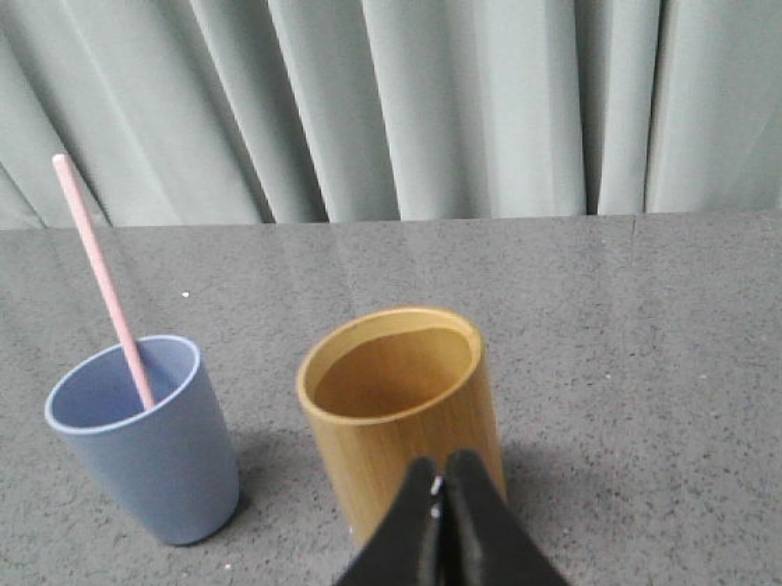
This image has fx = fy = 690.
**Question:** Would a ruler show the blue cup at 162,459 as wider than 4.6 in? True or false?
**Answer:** false

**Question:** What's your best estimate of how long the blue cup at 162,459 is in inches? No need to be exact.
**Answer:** 5 in

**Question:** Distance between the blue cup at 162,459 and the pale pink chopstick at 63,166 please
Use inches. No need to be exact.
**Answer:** 6 in

